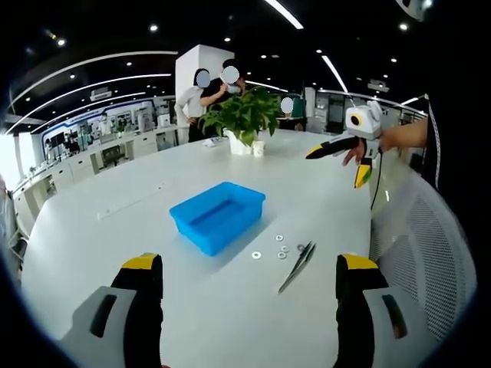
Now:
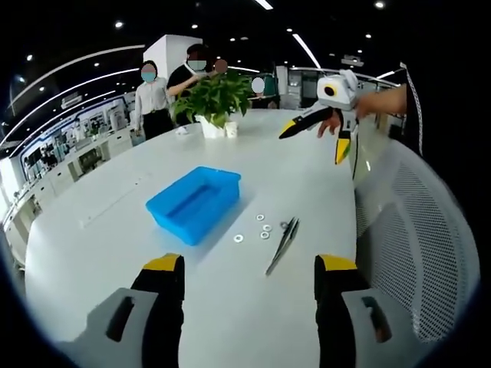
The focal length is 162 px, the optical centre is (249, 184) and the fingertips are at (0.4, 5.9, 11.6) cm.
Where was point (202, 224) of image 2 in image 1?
[223, 237]
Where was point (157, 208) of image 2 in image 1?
[180, 215]
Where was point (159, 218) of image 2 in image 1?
[181, 225]
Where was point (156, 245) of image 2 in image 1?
[174, 250]
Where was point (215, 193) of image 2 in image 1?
[239, 210]
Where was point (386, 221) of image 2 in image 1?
[397, 252]
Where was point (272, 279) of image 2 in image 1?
[285, 297]
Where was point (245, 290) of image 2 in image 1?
[257, 304]
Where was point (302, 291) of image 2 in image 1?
[311, 311]
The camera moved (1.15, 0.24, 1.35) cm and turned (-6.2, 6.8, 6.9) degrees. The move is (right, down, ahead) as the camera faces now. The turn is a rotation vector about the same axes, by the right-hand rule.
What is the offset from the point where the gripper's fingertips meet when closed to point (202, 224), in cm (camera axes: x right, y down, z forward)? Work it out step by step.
Same point in image 1: (223, 237)
Lens distortion: small
With the camera's turn undone = (223, 237) rotated by (6.2, -6.8, -6.9) degrees = (209, 223)
Shift in x = 209 - 202 = 7 px, too small to triangulate
Estimated depth: about 25.1 cm
Right of the camera: about -7.5 cm
Down from the camera: about 6.4 cm
From the fingertips = (right, down, depth) - fingertips = (-7.5, 6.4, 25.1) - (0.4, 5.9, 11.6) = (-7.9, 0.5, 13.5) cm
Between the fingers? no
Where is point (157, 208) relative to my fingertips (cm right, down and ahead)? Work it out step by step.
Same point in image 1: (180, 215)
Lens distortion: too large to triangulate
Estimated depth: about 28.1 cm
Right of the camera: about -18.0 cm
Down from the camera: about 4.6 cm
From the fingertips = (right, down, depth) - fingertips = (-18.0, 4.6, 28.1) - (0.4, 5.9, 11.6) = (-18.4, -1.3, 16.5) cm
Between the fingers? no
